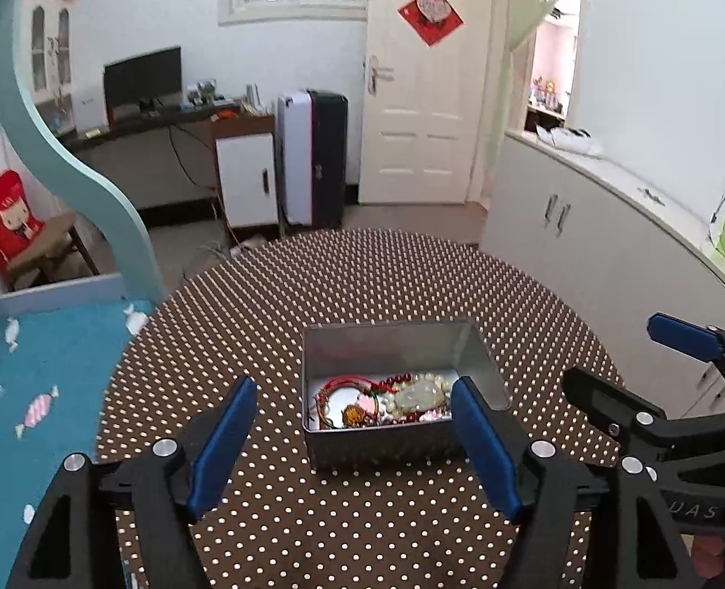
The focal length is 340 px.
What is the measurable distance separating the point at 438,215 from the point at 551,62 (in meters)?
3.639

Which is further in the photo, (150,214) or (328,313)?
(150,214)

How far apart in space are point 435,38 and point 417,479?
227.5 cm

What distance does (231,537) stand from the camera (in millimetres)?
181

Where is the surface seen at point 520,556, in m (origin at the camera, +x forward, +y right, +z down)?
(0.043, 0.030, 0.049)

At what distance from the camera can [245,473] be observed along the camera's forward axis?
0.736 feet

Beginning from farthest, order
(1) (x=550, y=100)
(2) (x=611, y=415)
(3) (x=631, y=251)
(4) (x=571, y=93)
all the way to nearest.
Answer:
(1) (x=550, y=100), (4) (x=571, y=93), (3) (x=631, y=251), (2) (x=611, y=415)

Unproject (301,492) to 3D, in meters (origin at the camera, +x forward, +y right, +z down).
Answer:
(0.217, -0.044, 0.147)

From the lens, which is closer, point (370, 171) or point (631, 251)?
point (631, 251)

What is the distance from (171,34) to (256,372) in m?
2.132

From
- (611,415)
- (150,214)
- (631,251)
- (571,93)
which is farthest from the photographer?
(150,214)

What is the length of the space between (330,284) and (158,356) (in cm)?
22.2

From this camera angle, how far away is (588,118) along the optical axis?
116.8 cm

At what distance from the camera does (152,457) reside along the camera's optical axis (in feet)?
0.211

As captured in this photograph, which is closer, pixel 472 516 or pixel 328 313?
pixel 472 516

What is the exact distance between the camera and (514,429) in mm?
84

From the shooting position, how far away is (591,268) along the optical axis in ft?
2.920

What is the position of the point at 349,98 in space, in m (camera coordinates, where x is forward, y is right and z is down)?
(1.869, -0.076, -1.233)

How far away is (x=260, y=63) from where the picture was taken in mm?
1590

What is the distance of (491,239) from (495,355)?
1201mm

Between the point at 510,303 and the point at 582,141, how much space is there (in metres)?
1.141

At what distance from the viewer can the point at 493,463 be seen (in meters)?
0.077

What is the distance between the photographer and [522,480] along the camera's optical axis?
0.066 m
